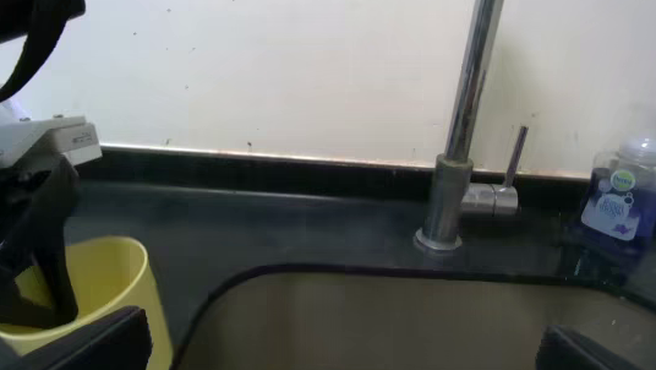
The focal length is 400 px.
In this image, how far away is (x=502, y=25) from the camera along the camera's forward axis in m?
0.427

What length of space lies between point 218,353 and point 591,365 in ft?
1.035

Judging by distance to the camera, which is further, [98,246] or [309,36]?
[309,36]

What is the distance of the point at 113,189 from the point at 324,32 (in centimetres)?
31.1

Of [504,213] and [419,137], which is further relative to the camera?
[419,137]

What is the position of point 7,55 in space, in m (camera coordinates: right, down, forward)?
(-0.348, -0.140, 0.452)

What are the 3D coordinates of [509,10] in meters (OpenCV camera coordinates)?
(0.193, -0.185, 0.421)

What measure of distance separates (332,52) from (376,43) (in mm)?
49

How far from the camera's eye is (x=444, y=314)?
39.4 cm

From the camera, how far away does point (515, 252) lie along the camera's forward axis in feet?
1.364

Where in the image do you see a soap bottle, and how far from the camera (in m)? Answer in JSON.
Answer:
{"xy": [621, 199], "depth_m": 0.419}

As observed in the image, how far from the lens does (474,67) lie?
1.145 ft

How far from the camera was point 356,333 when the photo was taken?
40.3cm

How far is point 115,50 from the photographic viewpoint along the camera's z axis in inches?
17.62

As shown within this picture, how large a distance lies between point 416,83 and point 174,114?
28.2cm

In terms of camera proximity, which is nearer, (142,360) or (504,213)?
(142,360)

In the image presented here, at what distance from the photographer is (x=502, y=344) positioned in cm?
40.8

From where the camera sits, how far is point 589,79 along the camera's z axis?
45.0 centimetres
